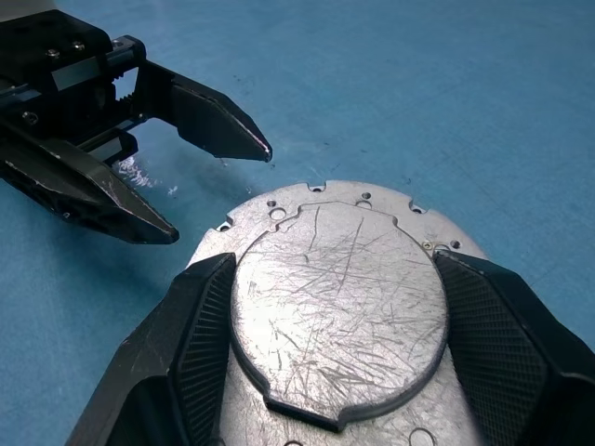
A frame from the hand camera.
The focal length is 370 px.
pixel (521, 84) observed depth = 22.8 centimeters.
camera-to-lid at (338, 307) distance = 8.9 centimeters.
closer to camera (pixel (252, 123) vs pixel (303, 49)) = Pixel (252, 123).
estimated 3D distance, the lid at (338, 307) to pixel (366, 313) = 0.7 centimeters.
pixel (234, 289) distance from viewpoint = 9.6 centimeters.
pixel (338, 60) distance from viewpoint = 26.3 centimeters.
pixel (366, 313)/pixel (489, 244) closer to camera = Pixel (366, 313).
